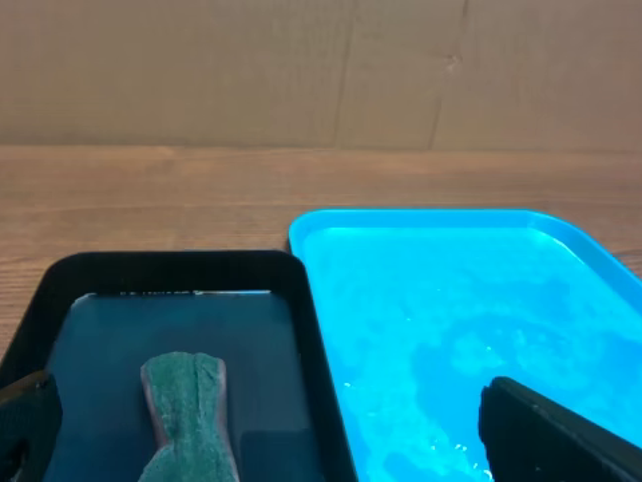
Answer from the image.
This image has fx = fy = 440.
**Question:** Forward gap along the gripper's pointing direction between gripper tips and the tray near (467,296)?
**Answer:** 23.8 centimetres.

**Question:** Find the left/right offset of the tray near (467,296) relative to the tips of the gripper.
**Answer:** 16.6 centimetres right.

**Question:** How far left or right of the fingertips is the green sponge near (182,375)?
**Answer:** 5.1 centimetres left.

**Question:** How far in front of the end effector tip, along its axis, is the green sponge near (182,375)?
**Answer:** 12.1 centimetres.

